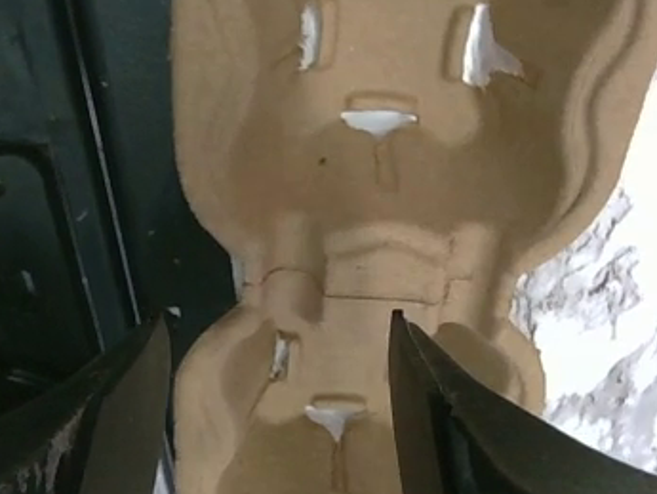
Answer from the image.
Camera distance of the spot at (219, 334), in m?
The depth is 0.199 m.
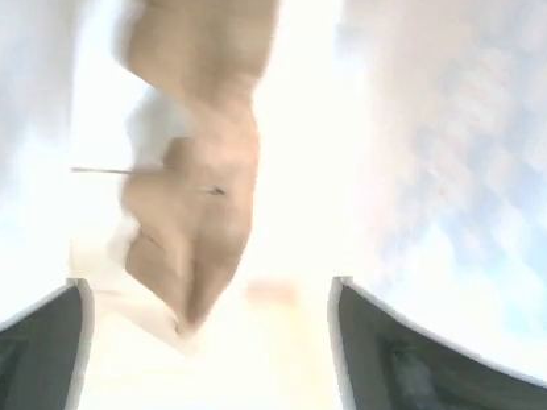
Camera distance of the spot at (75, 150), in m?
The depth is 0.282 m.
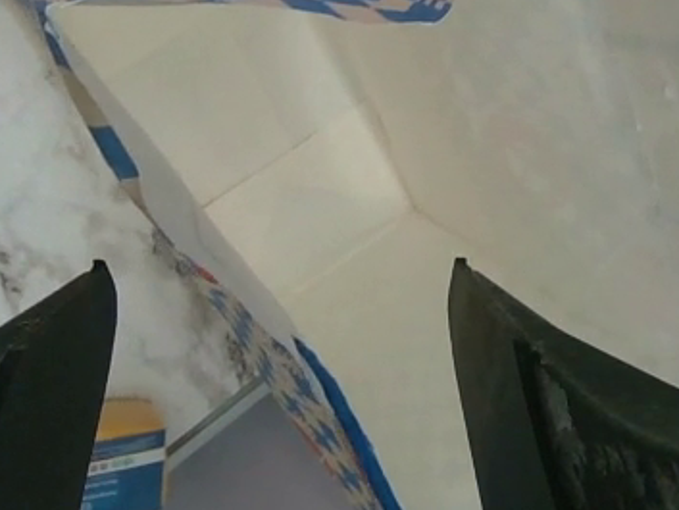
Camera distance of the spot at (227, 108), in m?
The depth is 0.422 m.
